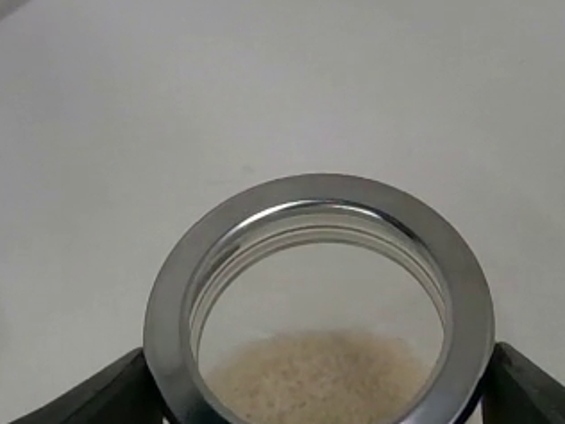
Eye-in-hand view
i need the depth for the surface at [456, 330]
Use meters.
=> 0.126 meters
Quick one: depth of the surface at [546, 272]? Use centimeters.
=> 28.4 centimeters
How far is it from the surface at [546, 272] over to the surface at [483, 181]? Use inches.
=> 2.2 inches
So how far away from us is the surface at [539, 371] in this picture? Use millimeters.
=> 121 millimeters
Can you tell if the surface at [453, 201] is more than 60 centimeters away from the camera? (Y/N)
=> N
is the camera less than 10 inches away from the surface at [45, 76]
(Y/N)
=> N
